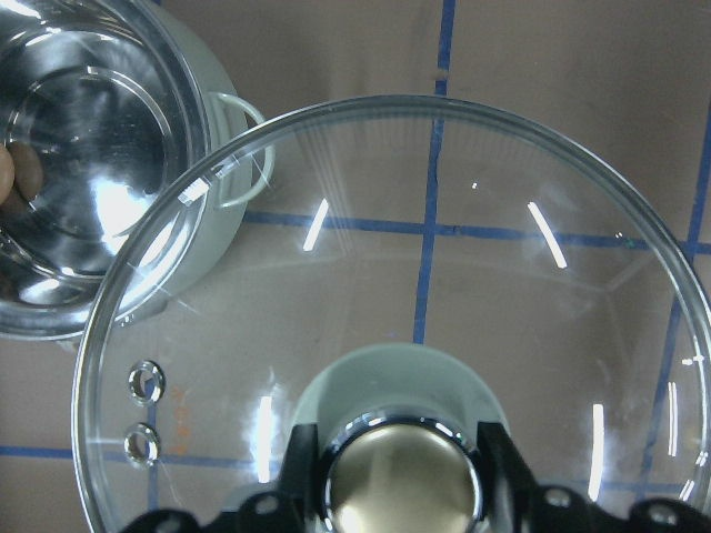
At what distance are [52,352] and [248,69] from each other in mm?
312

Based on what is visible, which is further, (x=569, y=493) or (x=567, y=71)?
(x=567, y=71)

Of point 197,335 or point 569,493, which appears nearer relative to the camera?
point 569,493

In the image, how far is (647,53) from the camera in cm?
42.9

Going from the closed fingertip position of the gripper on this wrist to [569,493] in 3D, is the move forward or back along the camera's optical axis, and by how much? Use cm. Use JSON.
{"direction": "back", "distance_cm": 4.9}

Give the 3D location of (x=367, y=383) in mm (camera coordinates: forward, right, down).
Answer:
(159, 3, 36)

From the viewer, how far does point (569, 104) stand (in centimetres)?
43.5

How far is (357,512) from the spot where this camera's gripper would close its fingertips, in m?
0.03

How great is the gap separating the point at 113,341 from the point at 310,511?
0.13 m

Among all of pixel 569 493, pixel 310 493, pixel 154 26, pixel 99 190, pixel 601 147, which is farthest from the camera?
pixel 601 147

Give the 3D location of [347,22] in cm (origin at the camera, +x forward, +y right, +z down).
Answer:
(42.5, -0.9, -20.1)

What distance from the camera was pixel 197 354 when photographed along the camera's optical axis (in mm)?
418

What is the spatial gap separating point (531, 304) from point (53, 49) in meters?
0.44

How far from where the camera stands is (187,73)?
0.31 metres

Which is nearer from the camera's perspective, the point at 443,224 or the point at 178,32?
the point at 178,32

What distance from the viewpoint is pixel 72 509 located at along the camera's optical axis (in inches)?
19.70

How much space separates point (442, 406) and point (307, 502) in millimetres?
50

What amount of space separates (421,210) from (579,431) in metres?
0.25

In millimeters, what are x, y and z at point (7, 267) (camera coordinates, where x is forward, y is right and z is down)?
(380, -259, 0)

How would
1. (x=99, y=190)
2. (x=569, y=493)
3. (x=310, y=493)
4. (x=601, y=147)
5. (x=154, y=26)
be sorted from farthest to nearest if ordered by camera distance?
(x=601, y=147) > (x=99, y=190) > (x=154, y=26) > (x=310, y=493) > (x=569, y=493)

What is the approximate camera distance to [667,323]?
1.480ft

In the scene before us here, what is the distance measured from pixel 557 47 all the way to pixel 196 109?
0.30 meters

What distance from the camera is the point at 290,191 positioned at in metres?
0.43

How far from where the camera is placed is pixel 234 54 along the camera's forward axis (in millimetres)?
429

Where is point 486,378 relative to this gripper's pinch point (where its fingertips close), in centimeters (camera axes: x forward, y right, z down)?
(31.3, 10.5, 4.5)

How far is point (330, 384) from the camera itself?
161mm

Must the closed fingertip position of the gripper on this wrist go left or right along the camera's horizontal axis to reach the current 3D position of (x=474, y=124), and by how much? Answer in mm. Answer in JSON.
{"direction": "right", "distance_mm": 35}
